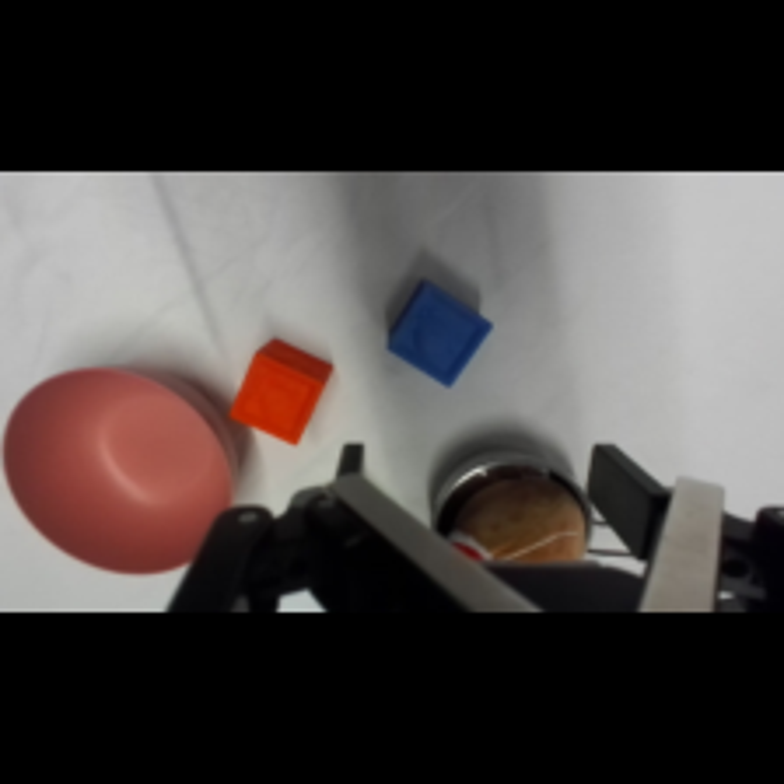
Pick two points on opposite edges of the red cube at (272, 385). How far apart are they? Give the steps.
Actual size: about 5.5 cm
Endpoints: (245, 372), (313, 407)
Size in the image = sqrt((313 - 245)^2 + (407 - 372)^2) = 76 px
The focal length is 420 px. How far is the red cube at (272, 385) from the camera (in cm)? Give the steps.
Depth = focal length * actual size / size in the image = 420 * 5.5 / 76 = 30.4 cm
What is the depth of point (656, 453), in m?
0.376
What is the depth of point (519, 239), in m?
0.327
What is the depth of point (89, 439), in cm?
36.1
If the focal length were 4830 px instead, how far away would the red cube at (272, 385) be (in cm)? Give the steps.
Depth = focal length * actual size / size in the image = 4830 * 5.5 / 76 = 349.5 cm
